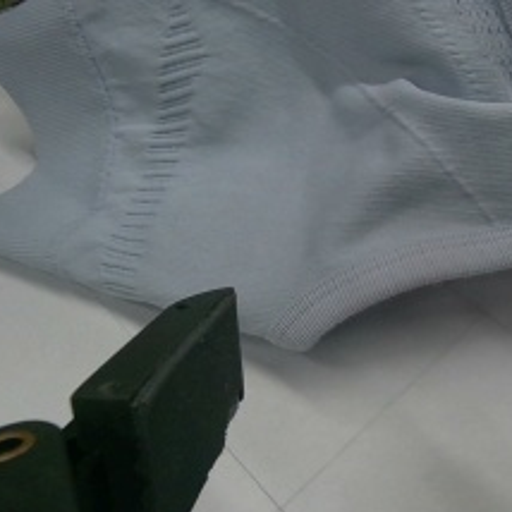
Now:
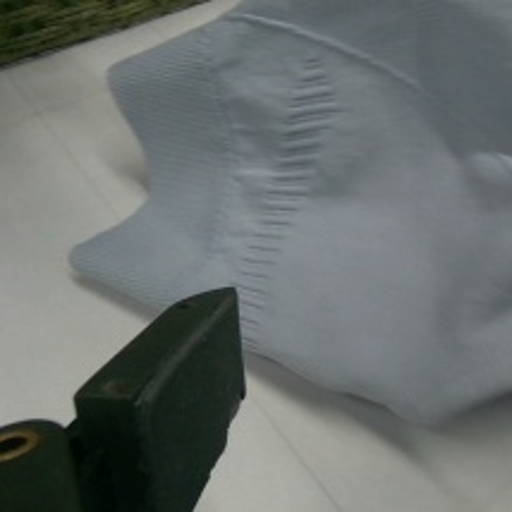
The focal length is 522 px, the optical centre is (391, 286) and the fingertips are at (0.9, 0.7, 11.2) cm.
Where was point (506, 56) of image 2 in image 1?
out of view
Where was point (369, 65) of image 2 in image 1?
[232, 7]
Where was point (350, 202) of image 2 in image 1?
[227, 147]
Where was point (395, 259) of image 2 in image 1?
[271, 197]
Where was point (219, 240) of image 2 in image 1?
[103, 197]
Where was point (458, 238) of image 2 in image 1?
[326, 169]
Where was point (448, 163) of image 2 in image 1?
[317, 100]
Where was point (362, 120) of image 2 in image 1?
[231, 64]
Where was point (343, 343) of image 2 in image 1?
[218, 280]
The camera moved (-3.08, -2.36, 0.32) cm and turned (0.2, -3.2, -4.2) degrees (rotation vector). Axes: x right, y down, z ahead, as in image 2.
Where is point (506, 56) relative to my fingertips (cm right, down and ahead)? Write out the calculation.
Match in image 1: out of view, so can't triangulate
Estimated depth: about 15.7 cm
Right of the camera = (x - centre x) * depth / focal length = (506 - 391) * 15.7 / 522 = 3.5 cm
Down from the camera = (y - centre y) * depth / focal length = (56 - 286) * 15.7 / 522 = -6.9 cm
Offset = (right, down, depth) - fingertips = (3.5, -6.9, 15.7) - (0.9, 0.7, 11.2) = (2.6, -7.6, 4.5) cm
If I closed now, would that point be between the fingertips? no
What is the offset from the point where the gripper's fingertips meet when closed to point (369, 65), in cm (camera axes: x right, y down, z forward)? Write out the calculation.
Match in image 1: (232, 7)
Lens distortion: small
With the camera's turn undone = (232, 7) rotated by (-0.2, 3.2, 4.2) degrees = (284, 4)
Shift in x = 284 - 369 = -85 px
Pixels from centre = 284 - 391 = -107 px
Depth = (focal length * move right - pixels from centre * move ahead) / shift = (522 * (-3.08) - (-107) * 0.32) / (-85) = (-1607.76 - (-34.24)) / (-85) = -1573.52 / (-85) = 18.5 cm
Right of the camera = (x - centre x) * depth / focal length = (369 - 391) * 18.5 / 522 = -0.8 cm
Down from the camera = (y - centre y) * depth / focal length = (65 - 286) * 18.5 / 522 = -7.8 cm
Offset = (right, down, depth) - fingertips = (-0.8, -7.8, 18.5) - (0.9, 0.7, 11.2) = (-1.7, -8.5, 7.3) cm
If I closed now, would that point be between the fingertips? no
